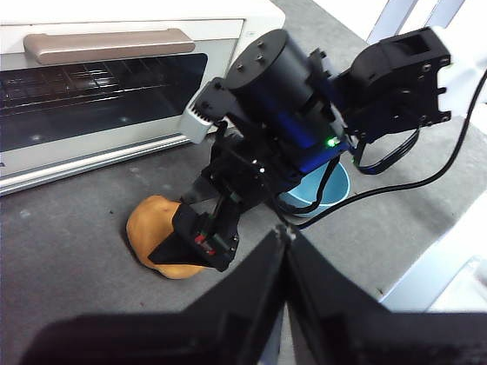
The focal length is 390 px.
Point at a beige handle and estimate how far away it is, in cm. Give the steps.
Position in the image: (50, 49)
Opposite edges: (25, 49), (194, 43)
Apparent size = √((194 − 25)² + (49 − 43)²) = 169 px
True size ≈ 13.3 cm
Depth = focal length × true size ÷ apparent size = 390 × 13.3 ÷ 169 = 30.7 cm
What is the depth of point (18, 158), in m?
0.37
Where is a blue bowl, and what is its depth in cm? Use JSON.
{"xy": [310, 186], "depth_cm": 56.1}
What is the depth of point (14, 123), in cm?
34.2
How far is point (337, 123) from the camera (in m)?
0.32
